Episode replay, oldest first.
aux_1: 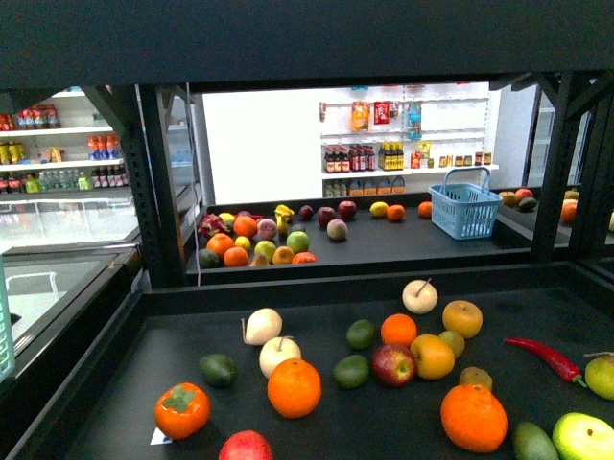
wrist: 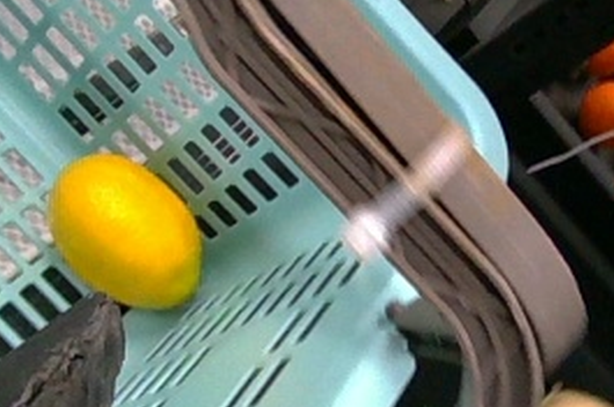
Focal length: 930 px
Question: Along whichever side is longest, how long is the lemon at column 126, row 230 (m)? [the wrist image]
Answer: Probably 0.08 metres.

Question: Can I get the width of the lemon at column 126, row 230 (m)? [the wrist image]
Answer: I'd put it at 0.06 metres.

